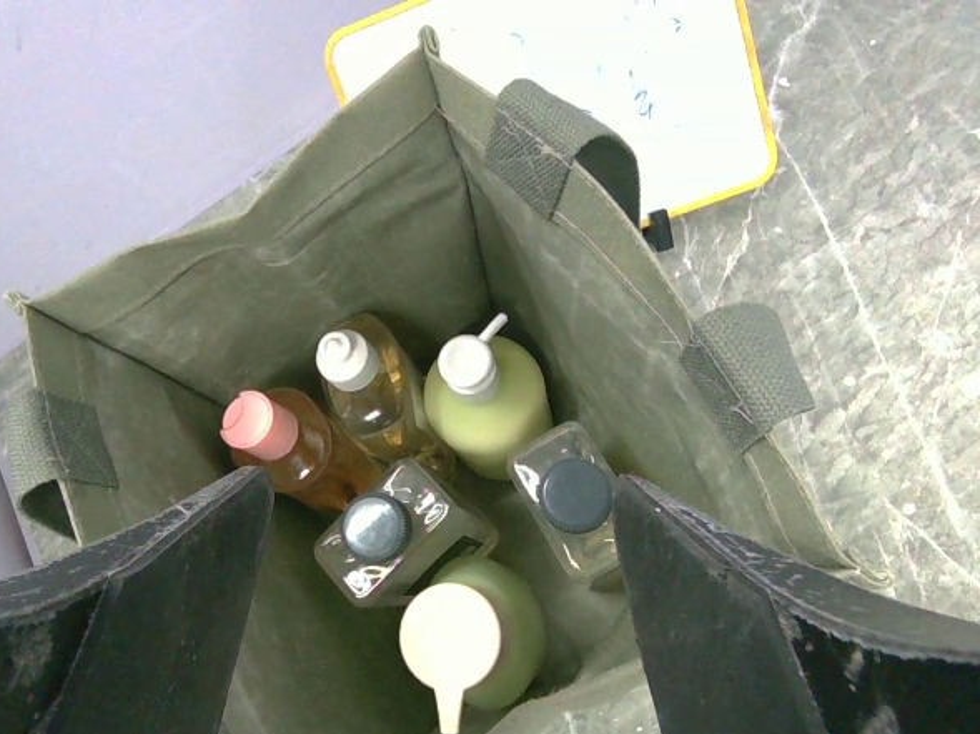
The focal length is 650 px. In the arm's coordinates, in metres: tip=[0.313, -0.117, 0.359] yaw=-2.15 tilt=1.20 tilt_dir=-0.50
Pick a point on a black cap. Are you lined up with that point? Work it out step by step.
Black cap: at (574, 490)
Spot straight below the gripper: (551, 577)
Error right in the picture: about 0.024 m
Error up in the picture: about 0.030 m
Picture right, in the arm's axes = (cos(yaw), sin(yaw)) = (cos(-2.15), sin(-2.15)) = (-0.547, -0.837)
Picture up, in the arm's axes = (-sin(yaw), cos(yaw)) = (0.837, -0.547)
Move = error right * picture right + error up * picture up = 0.024 * (-0.547, -0.837) + 0.030 * (0.837, -0.547) = (0.012, -0.036) m
New position = tip + move = (0.313, -0.117) + (0.012, -0.036) = (0.325, -0.153) m
Distance to move = sqrt(0.012^2 + (-0.036)^2) = 0.038 m
Lined up (within 0.02 m)? 0.038 >= 0.02, so no
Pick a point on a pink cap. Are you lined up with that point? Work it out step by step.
Pink cap: at (260, 428)
Spot straight below the gripper: (551, 577)
Error right in the picture: about -0.132 m
Error up in the picture: about 0.063 m
Picture right, in the arm's axes = (cos(yaw), sin(yaw)) = (cos(-2.15), sin(-2.15)) = (-0.547, -0.837)
Picture up, in the arm's axes = (-sin(yaw), cos(yaw)) = (0.837, -0.547)
Move = error right * picture right + error up * picture up = -0.132 * (-0.547, -0.837) + 0.063 * (0.837, -0.547) = (0.125, 0.076) m
New position = tip + move = (0.313, -0.117) + (0.125, 0.076) = (0.438, -0.041) m
Distance to move = sqrt(0.125^2 + 0.076^2) = 0.146 m
Lined up (within 0.02 m)? 0.146 >= 0.02, so no
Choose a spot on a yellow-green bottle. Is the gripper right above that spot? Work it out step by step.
Yellow-green bottle: at (486, 391)
Spot straight below the gripper: (551, 577)
Error right in the picture: about -0.023 m
Error up in the picture: about 0.094 m
Picture right, in the arm's axes = (cos(yaw), sin(yaw)) = (cos(-2.15), sin(-2.15)) = (-0.547, -0.837)
Picture up, in the arm's axes = (-sin(yaw), cos(yaw)) = (0.837, -0.547)
Move = error right * picture right + error up * picture up = -0.023 * (-0.547, -0.837) + 0.094 * (0.837, -0.547) = (0.091, -0.032) m
New position = tip + move = (0.313, -0.117) + (0.091, -0.032) = (0.404, -0.149) m
Distance to move = sqrt(0.091^2 + (-0.032)^2) = 0.096 m
Lined up (within 0.02 m)? 0.096 >= 0.02, so no
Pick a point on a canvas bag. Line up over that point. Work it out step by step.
Canvas bag: at (445, 203)
Spot straight below the gripper: (551, 577)
Error right in the picture: about -0.032 m
Error up in the picture: about 0.174 m
Picture right, in the arm's axes = (cos(yaw), sin(yaw)) = (cos(-2.15), sin(-2.15)) = (-0.547, -0.837)
Picture up, in the arm's axes = (-sin(yaw), cos(yaw)) = (0.837, -0.547)
Move = error right * picture right + error up * picture up = -0.032 * (-0.547, -0.837) + 0.174 * (0.837, -0.547) = (0.163, -0.068) m
New position = tip + move = (0.313, -0.117) + (0.163, -0.068) = (0.476, -0.185) m
Distance to move = sqrt(0.163^2 + (-0.068)^2) = 0.177 m
Lined up before moving (within 0.02 m)? 0.177 >= 0.02, so no
